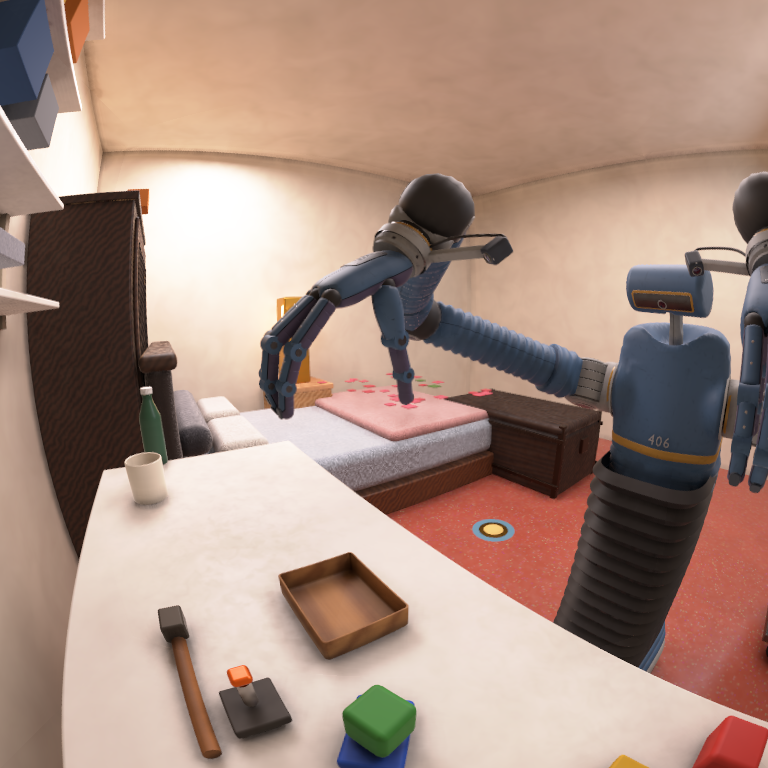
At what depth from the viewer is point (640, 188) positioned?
2736 mm

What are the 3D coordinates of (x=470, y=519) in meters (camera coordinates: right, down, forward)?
(0.545, 0.854, 2.202)

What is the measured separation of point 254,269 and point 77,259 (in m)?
2.226

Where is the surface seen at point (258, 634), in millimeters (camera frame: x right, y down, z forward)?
(-159, 317, 379)

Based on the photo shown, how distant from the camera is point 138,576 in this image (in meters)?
0.449

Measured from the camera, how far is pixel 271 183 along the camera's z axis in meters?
3.231

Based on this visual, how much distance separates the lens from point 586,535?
79.9cm

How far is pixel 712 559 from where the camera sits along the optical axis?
4.434 ft

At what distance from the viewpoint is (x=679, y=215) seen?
2.472m

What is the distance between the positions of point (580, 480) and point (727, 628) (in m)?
1.765

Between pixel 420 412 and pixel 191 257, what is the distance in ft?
8.034

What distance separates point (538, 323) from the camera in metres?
4.098

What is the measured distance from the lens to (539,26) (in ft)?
4.099

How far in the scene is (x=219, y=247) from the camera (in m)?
3.078

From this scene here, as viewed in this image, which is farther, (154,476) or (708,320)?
(708,320)

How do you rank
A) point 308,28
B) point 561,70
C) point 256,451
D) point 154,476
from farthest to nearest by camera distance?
point 561,70 > point 308,28 > point 256,451 > point 154,476

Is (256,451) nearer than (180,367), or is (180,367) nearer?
(256,451)

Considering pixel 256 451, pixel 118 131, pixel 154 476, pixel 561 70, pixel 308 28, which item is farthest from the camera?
pixel 118 131

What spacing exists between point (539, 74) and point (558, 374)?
7.538ft

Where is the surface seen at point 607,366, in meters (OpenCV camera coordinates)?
(0.592, -0.046, 0.866)

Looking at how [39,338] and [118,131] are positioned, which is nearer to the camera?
[39,338]

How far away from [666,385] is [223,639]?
966 millimetres

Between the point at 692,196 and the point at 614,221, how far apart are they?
3.002 feet
